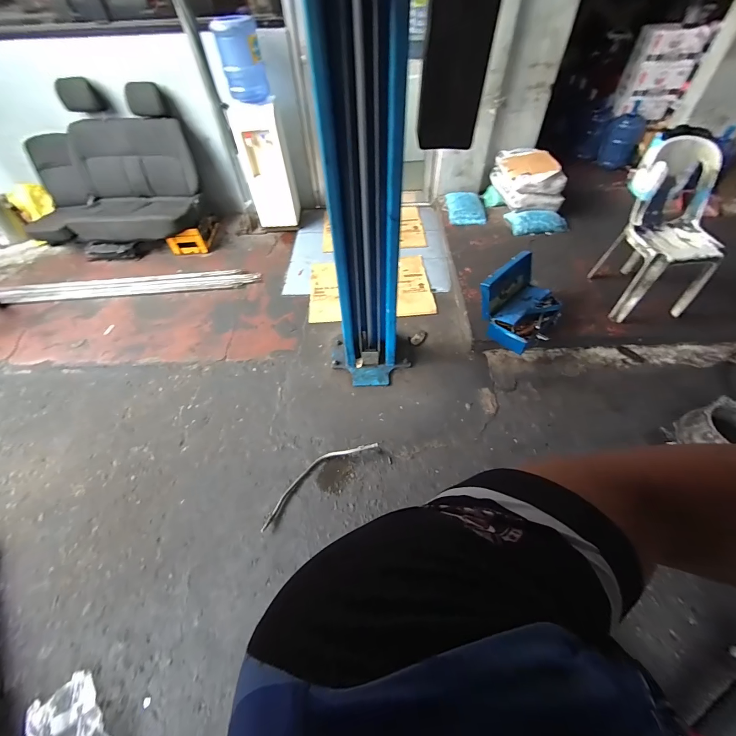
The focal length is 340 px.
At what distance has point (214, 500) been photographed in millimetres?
1470

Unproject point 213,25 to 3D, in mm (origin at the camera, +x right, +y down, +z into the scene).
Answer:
(-860, -1910, 1878)

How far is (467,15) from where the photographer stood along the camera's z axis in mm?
854

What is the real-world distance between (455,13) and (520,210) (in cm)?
186.8

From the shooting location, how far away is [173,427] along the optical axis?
66.56 inches

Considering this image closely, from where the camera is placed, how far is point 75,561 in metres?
1.316

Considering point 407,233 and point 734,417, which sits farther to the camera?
point 407,233

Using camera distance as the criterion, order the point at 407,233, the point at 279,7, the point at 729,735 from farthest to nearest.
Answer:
the point at 407,233, the point at 279,7, the point at 729,735

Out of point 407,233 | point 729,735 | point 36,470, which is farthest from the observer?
point 407,233

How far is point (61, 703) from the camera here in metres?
1.030

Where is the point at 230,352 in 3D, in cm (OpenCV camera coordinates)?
(-82.6, -9.2, 202.1)

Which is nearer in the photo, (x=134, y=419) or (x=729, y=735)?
(x=729, y=735)

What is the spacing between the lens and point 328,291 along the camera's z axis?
2302 millimetres

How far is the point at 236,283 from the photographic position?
93.23 inches

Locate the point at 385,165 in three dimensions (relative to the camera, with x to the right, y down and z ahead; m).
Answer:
(0.058, -0.668, 1.108)

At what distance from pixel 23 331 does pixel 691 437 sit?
12.149ft

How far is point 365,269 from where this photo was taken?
1491 millimetres

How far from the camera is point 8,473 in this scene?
5.055 feet

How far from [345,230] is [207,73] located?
5.879 feet

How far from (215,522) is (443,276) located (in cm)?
198.4

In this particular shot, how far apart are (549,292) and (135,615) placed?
2.350 meters

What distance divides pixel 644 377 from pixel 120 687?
2.513 m

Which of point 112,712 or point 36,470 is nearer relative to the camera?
point 112,712
